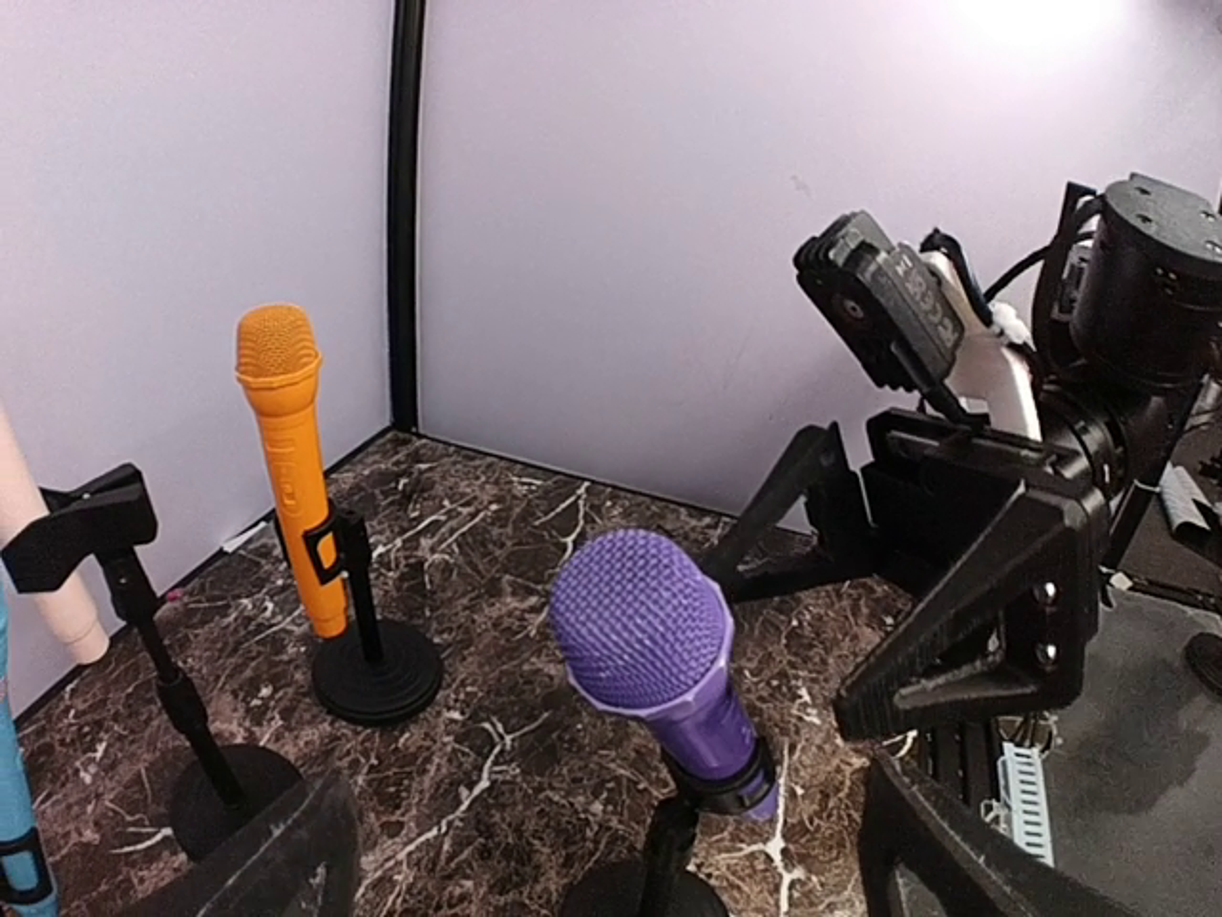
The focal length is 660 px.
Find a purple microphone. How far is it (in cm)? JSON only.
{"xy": [642, 625], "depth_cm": 15.8}
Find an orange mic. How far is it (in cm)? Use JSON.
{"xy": [277, 354], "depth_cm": 31.0}
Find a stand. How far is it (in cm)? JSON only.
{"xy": [375, 673], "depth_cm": 49.5}
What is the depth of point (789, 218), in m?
0.67
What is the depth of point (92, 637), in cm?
25.4
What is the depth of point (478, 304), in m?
0.86
